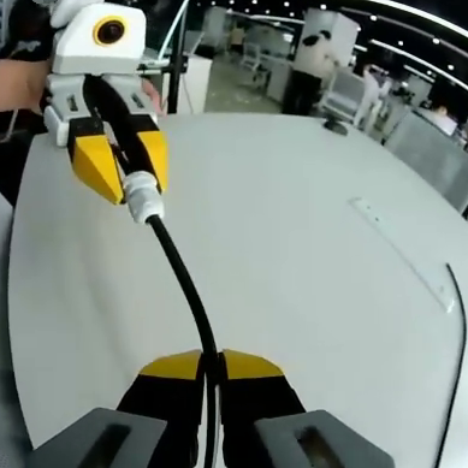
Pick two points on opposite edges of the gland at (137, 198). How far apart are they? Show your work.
Real size ≈ 2.1 cm
Edge pixels: (125, 201), (159, 193)
Size in pixels = √((159 - 125)² + (201 - 193)²) = 35 px
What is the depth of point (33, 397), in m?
0.15
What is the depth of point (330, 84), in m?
2.17
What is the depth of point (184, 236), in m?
0.32
